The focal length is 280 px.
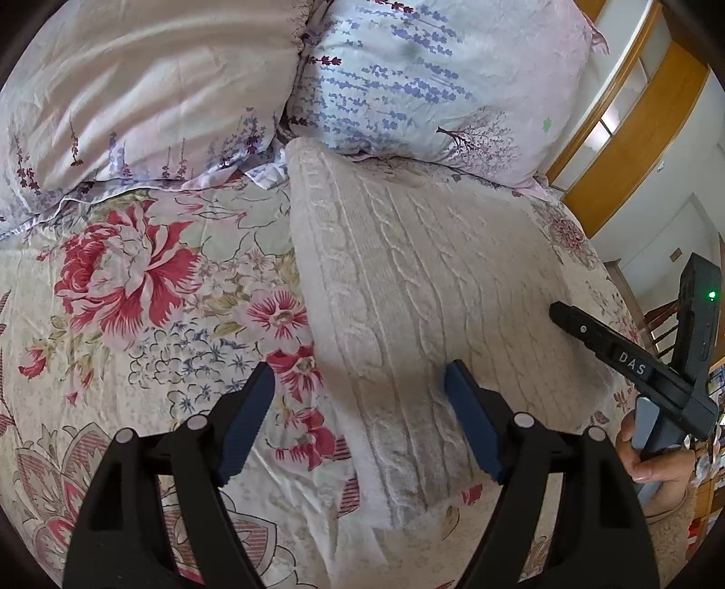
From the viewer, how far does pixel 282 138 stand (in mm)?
223

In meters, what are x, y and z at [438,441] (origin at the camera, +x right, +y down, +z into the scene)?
(0.036, 0.067, 0.112)

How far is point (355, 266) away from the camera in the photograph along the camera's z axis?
0.468 ft

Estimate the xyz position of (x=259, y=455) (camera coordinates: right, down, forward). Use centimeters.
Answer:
(-4.8, 7.5, 10.9)

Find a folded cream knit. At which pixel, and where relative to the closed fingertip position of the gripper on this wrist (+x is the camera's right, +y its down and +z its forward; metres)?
[408,281], offset (0.026, -0.042, 0.019)

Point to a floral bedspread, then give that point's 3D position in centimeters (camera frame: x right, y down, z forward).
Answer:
(149, 290), at (-12.6, -0.3, 13.1)

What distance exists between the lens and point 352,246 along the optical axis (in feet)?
0.487

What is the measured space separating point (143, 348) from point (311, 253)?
108 millimetres

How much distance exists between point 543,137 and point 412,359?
1.221ft

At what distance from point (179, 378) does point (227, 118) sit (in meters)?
0.179

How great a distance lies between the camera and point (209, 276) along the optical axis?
0.150 m

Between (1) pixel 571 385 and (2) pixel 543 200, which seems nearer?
(1) pixel 571 385

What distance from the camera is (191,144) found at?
15.6 cm

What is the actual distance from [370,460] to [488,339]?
0.101 metres

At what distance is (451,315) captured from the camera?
0.493 ft

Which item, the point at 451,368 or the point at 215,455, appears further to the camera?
the point at 451,368

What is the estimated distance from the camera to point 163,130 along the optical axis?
0.134m

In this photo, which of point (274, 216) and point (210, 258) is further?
point (274, 216)

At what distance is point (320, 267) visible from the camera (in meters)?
0.140
